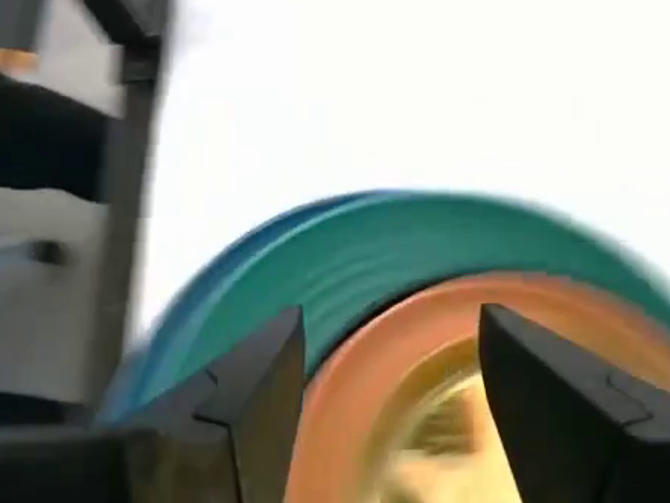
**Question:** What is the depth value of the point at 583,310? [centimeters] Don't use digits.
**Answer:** Twenty-one centimetres.

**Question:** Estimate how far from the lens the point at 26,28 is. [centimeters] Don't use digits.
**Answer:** One hundred thirty-six centimetres.

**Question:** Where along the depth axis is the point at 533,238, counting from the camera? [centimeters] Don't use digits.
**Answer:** Twenty-three centimetres.

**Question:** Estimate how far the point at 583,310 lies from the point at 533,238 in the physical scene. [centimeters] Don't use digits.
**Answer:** Four centimetres.

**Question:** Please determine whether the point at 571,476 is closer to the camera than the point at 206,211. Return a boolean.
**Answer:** True

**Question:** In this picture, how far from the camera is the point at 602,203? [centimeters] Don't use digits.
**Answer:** Twenty-five centimetres.

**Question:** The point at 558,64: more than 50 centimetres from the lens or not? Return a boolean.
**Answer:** False

